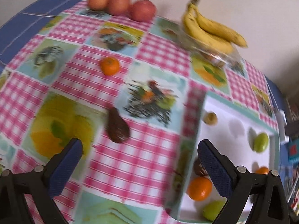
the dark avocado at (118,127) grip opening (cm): 3
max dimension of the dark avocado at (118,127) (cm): 5
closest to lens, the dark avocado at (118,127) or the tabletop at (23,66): dark avocado
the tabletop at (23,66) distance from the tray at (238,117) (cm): 49
